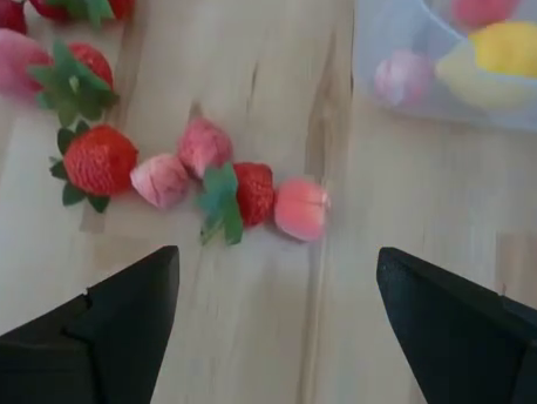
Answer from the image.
Which direction in the image, down or up, should the red strawberry at x=255, y=174 be moved toward the yellow lemon? -> Up
Going by the photo, to move the yellow lemon to where the red strawberry at x=255, y=174 is, would you go right or left? -> Left
